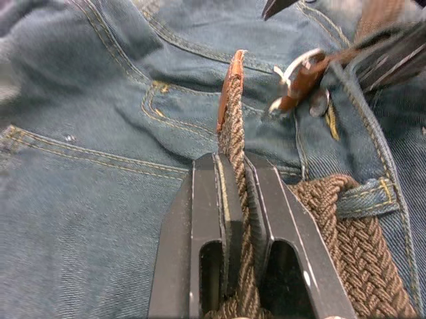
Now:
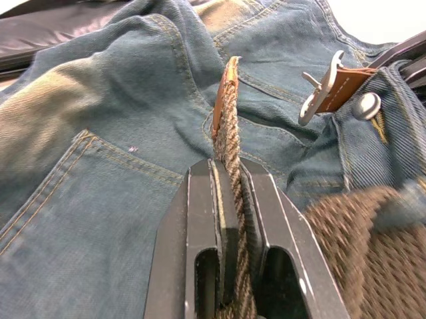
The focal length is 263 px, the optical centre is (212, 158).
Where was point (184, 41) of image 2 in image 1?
[101, 13]
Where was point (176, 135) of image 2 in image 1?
[116, 117]
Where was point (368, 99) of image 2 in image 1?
moved
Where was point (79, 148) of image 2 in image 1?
[8, 146]
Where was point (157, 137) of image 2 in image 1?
[93, 121]
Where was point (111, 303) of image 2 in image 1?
[56, 298]
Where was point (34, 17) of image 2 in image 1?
out of view
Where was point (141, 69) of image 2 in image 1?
[57, 50]
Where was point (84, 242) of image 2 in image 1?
[26, 242]
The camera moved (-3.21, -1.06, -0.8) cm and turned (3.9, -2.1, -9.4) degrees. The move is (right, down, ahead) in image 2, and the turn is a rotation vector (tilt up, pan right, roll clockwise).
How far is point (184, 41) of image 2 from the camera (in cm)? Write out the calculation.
In image 1: (101, 13)
Lens distortion: small
Corrected for the turn = (101, 13) rotated by (-3.9, 2.1, 9.4) degrees = (138, 23)
Disparity in x = 138 - 184 = -46 px
Pixels from centre = 138 - 212 = -74 px
Depth = (focal length × move right - pixels from centre × move ahead) / disparity = (263 × (-3.21) - (-74) × (-0.8)) / (-46) = (-844.23 - 59.2) / (-46) = -903.43 / (-46) = 19.6 cm
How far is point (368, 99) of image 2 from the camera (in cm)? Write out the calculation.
In image 1: it moved, so can't triangulate
Estimated depth ≈ 13.1 cm
